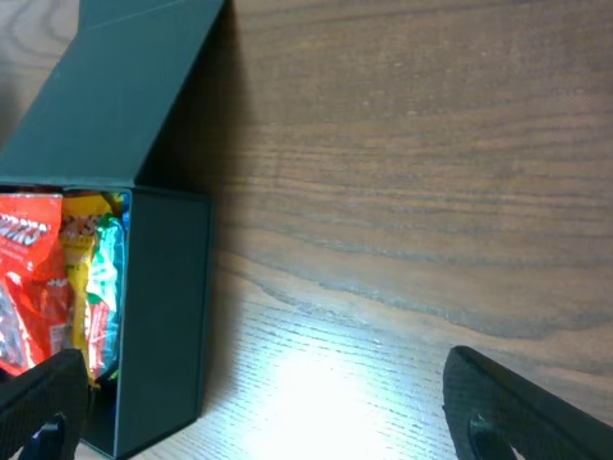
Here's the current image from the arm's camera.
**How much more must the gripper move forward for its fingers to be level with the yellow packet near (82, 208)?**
about 24.0 cm

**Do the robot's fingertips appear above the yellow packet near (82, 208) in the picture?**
no

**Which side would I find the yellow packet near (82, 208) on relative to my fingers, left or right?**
left

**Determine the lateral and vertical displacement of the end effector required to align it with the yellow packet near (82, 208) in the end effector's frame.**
left by 14.6 cm, down by 5.5 cm

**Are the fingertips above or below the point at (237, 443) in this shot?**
above

